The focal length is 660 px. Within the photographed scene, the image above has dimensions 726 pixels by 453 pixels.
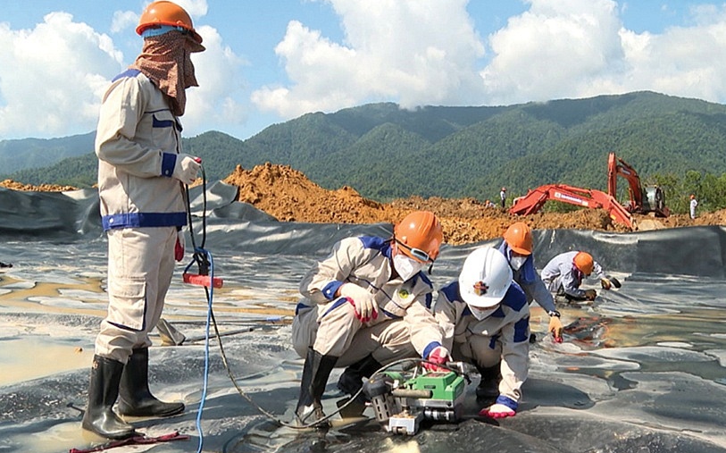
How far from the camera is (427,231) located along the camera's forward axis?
3058 millimetres

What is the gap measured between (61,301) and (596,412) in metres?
4.83

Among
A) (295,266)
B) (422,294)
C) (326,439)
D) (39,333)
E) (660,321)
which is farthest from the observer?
(295,266)

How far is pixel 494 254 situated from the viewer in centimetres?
311

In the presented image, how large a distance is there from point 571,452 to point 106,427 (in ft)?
5.86

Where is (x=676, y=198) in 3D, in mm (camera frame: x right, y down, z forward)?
(26821, -2367, 56521)

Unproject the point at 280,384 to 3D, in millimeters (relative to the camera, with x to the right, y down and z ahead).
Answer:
(-440, 846, 3550)

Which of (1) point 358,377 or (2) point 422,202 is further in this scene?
(2) point 422,202

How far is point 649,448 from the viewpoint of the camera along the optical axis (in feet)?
7.87

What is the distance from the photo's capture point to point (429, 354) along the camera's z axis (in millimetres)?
2905

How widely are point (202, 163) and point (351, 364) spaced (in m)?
1.31

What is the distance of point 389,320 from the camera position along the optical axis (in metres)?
3.27

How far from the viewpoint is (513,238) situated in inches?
194

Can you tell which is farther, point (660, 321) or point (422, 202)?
point (422, 202)

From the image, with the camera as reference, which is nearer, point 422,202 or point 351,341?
point 351,341

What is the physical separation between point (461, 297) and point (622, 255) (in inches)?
314

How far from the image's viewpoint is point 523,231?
4895 millimetres

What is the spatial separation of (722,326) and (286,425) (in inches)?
187

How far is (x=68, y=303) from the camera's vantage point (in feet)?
19.6

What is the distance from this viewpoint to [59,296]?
20.8ft

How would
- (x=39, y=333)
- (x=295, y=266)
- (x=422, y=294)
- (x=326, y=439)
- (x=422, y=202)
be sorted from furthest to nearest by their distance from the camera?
(x=422, y=202) → (x=295, y=266) → (x=39, y=333) → (x=422, y=294) → (x=326, y=439)

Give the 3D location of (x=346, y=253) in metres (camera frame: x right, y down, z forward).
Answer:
(-0.08, 0.13, 3.13)

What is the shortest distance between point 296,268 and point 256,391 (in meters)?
6.74
